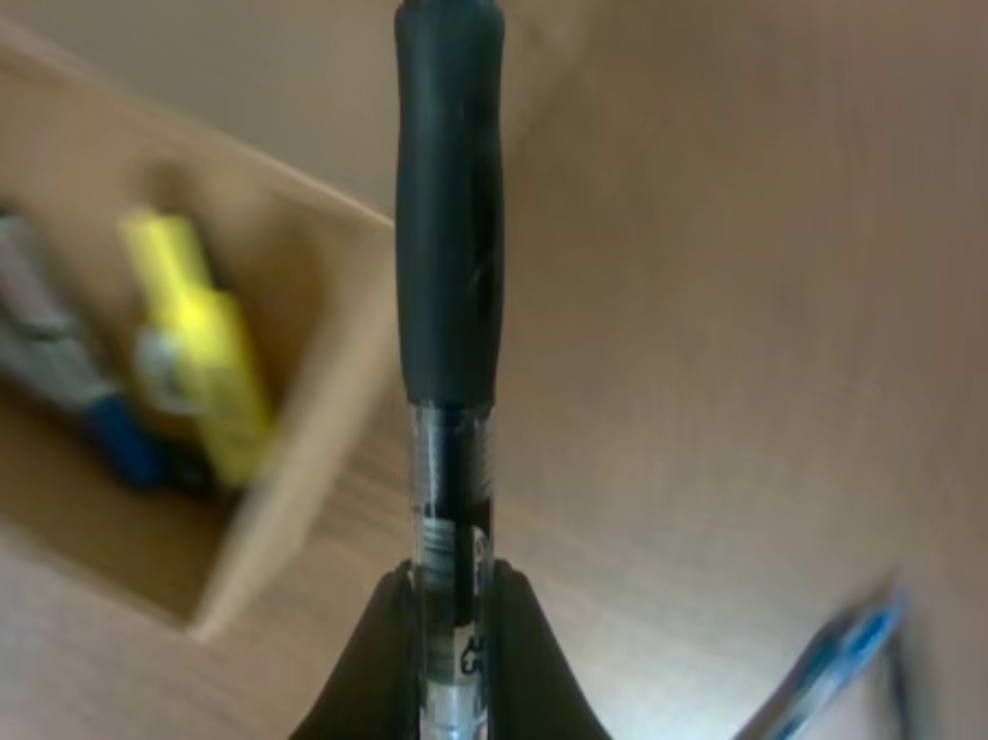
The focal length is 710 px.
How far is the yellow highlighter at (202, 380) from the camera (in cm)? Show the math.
Actual size ≈ 12.3 cm
Edge pixels: (146, 213), (237, 485)
Size in the image = √((237 − 146)² + (485 − 213)²) = 287 px
Depth = focal length × actual size / size in the image = 710 × 12.3 / 287 = 30.4 cm
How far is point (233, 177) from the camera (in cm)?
30.5
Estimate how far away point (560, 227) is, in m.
0.299
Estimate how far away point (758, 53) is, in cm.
29.4
